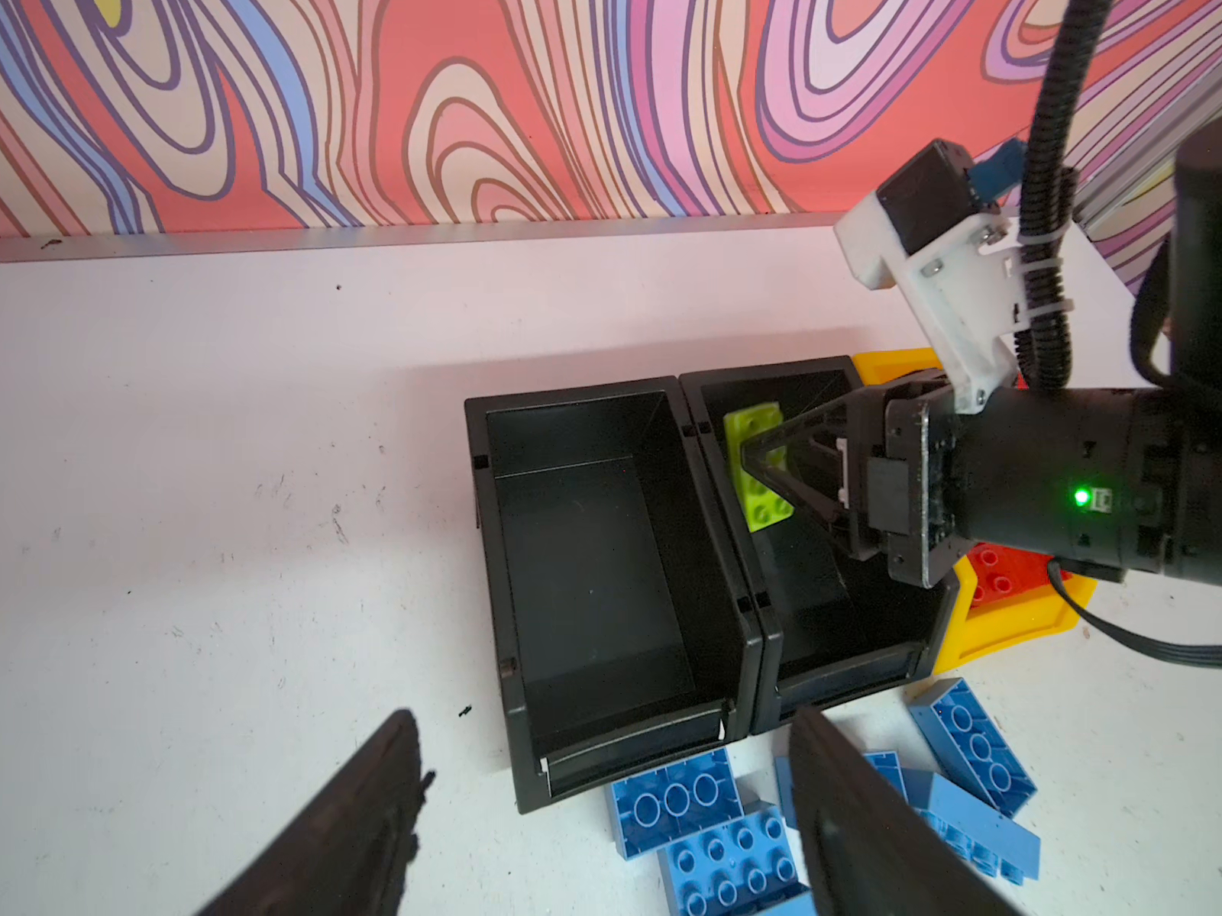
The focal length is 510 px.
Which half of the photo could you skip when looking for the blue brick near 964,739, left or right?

left

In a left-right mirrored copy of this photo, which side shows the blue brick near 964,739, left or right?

left

